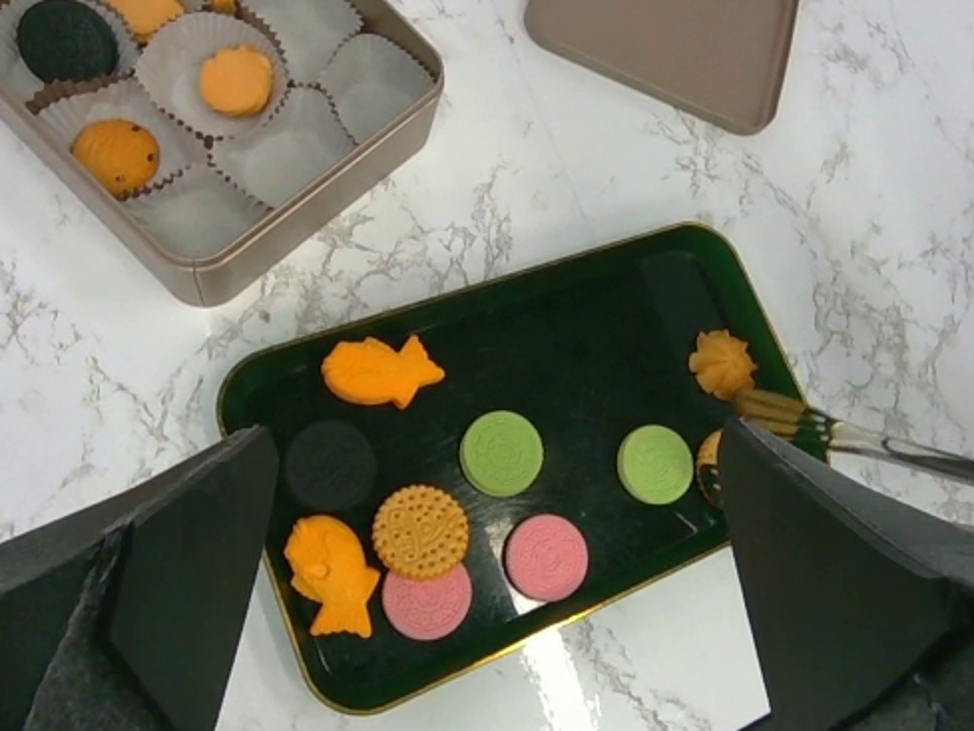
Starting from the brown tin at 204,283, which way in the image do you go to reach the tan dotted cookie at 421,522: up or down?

Down.

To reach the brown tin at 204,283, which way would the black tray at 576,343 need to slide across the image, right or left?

Left.

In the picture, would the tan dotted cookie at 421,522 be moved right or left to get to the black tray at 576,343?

Right.

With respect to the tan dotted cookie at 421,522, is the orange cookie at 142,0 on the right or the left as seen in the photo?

Left.

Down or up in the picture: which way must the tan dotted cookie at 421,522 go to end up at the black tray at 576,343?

Up.

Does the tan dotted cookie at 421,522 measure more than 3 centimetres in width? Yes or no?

Yes.

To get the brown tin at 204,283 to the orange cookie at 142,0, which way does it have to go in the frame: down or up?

Up.

